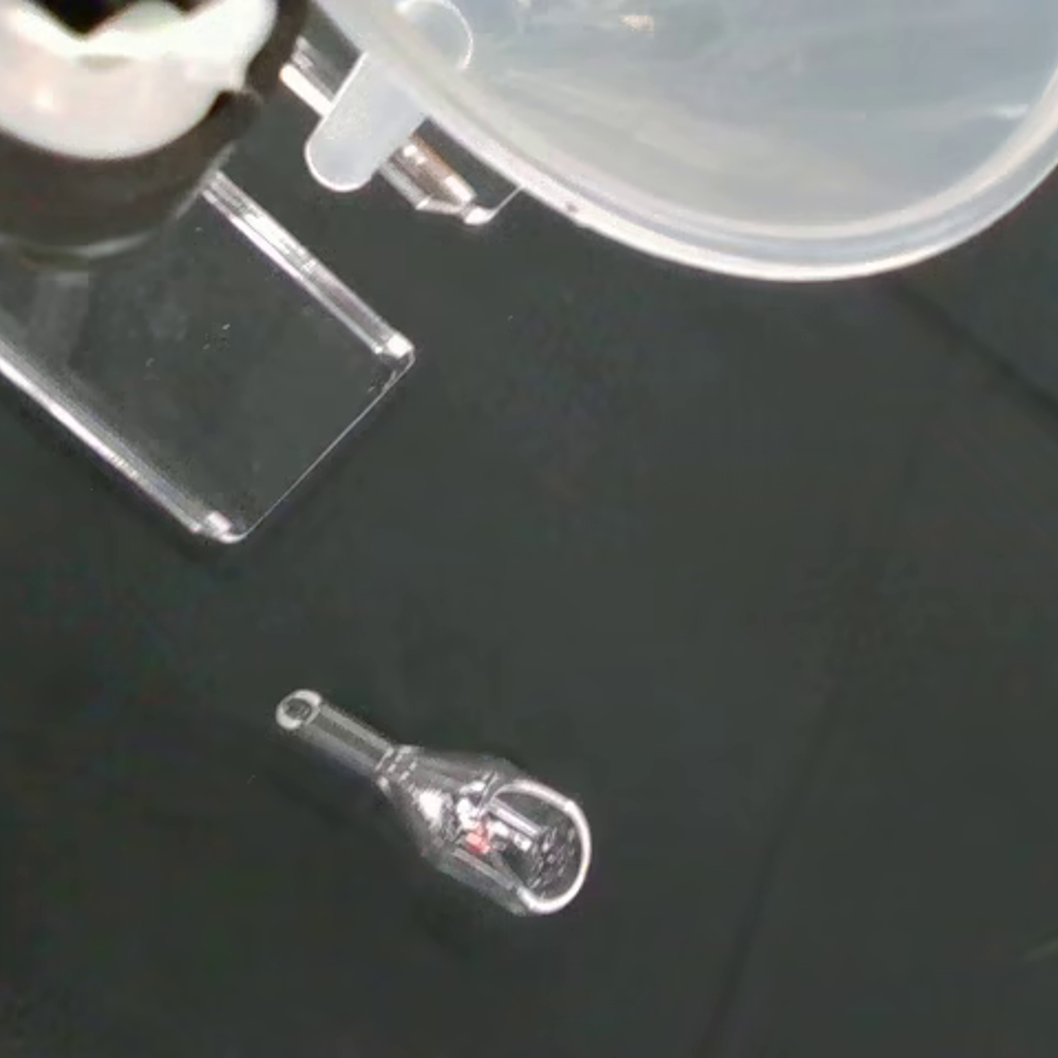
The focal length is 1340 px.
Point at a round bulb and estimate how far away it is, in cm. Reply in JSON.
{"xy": [467, 813], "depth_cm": 42.0}
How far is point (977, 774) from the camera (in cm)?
53.7
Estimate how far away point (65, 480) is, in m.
0.398
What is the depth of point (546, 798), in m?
0.428
